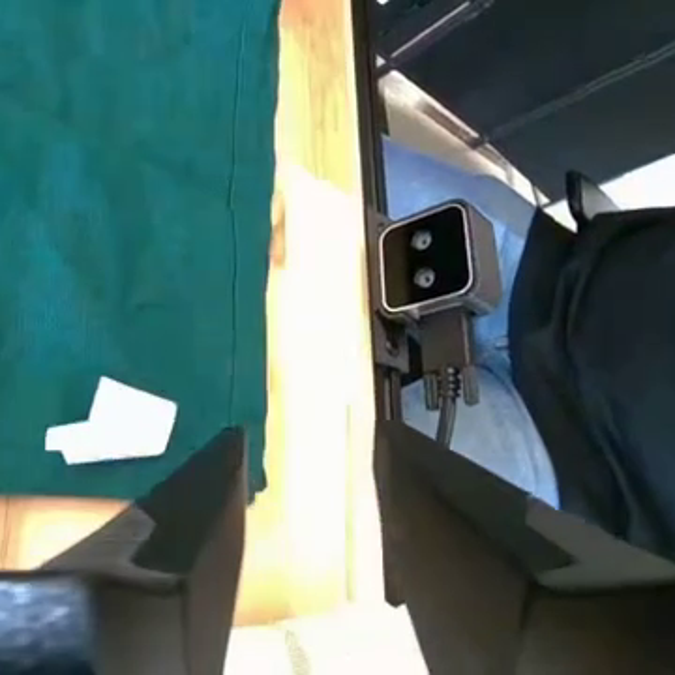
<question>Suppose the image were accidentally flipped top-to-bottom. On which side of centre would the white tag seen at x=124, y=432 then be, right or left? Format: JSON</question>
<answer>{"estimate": "left"}</answer>
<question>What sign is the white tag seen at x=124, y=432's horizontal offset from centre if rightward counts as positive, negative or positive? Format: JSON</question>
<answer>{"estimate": "negative"}</answer>
